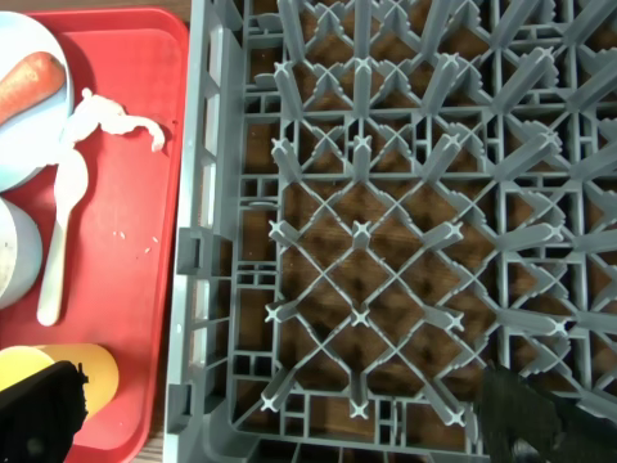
Find the distance between the large grey plastic dishwasher rack located at (451, 193) and the camera. Give it in centimetres. Digits only.
32.1
Compute the depth of the spot at pixel (193, 419) in camera coordinates. Give it in centimetres. Digits only.
26.0
is the spot at pixel (321, 210) closer than 45 centimetres to the camera
Yes.
What is the distance between the camera and the spot at pixel (377, 396) (centimetres)? Digits only.
31.6
How far into the scene is the spot at pixel (102, 418), counting from the camera (centimetres)? Digits only.
34.3
I'd like the distance from the camera to the spot at pixel (63, 196). Give it in centimetres. Digits only.
36.1
